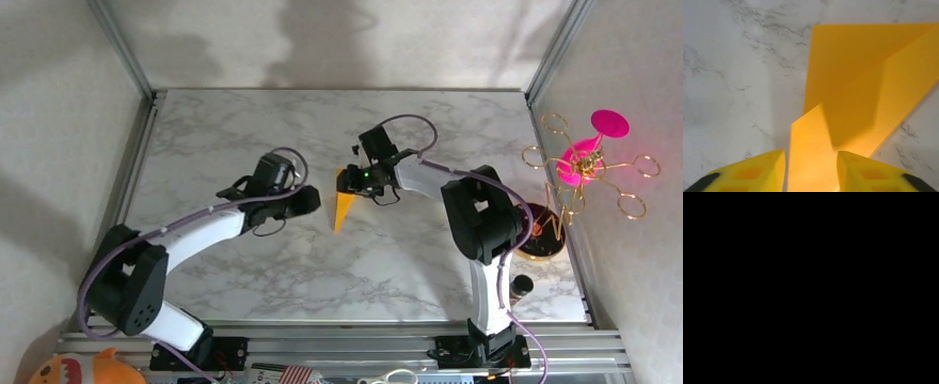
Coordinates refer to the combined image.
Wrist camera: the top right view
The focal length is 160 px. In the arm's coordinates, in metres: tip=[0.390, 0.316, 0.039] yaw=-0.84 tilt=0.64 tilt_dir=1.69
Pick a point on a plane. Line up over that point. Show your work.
Plane: pixel (863, 80)
Going straight down, the gripper lands at: (817, 153)
Gap right in the picture ≈ 0.025 m
Gap up in the picture ≈ 0.046 m
Picture right, in the arm's axes = (cos(yaw), sin(yaw)) = (cos(-0.84), sin(-0.84)) = (0.667, -0.745)
Picture up, in the arm's axes = (-sin(yaw), cos(yaw)) = (0.745, 0.667)
Move = gap right × picture right + gap up × picture up = 0.025 × (0.667, -0.745) + 0.046 × (0.745, 0.667) = (0.051, 0.012) m
Target = tip + move = (0.390, 0.316) + (0.051, 0.012) = (0.441, 0.328) m
Distance to move = √(0.051² + 0.012²) = 0.052 m
Already lined up (within 0.02 m)? 0.052 ≥ 0.02, so no
